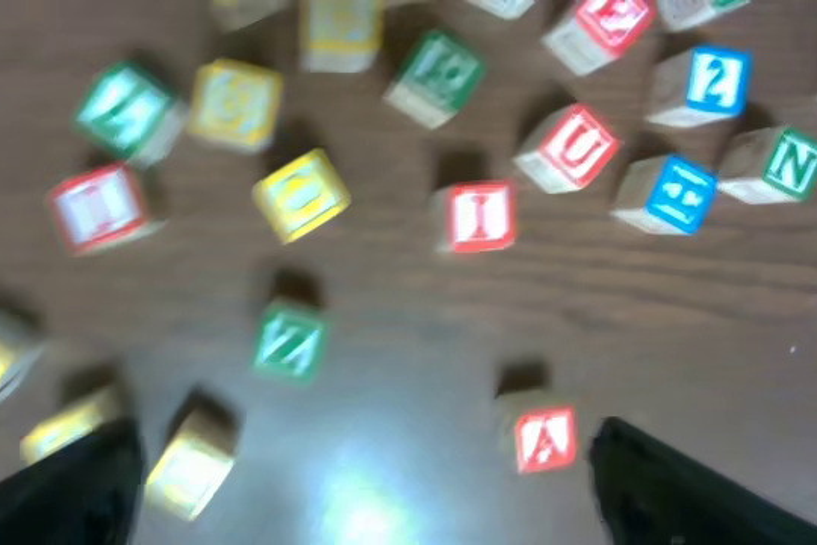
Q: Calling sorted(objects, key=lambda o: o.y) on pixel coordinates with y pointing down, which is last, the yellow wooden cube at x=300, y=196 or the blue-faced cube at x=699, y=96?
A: The yellow wooden cube.
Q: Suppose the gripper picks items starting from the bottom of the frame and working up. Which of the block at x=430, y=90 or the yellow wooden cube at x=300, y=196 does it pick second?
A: The block.
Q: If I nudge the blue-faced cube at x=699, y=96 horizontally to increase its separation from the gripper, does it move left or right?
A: Right.
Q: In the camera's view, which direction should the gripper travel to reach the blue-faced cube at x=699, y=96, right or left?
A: Right.
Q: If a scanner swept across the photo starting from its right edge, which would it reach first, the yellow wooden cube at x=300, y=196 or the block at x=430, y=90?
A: The block.
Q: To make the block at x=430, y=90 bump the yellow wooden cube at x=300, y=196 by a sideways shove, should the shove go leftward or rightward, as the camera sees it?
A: Leftward.
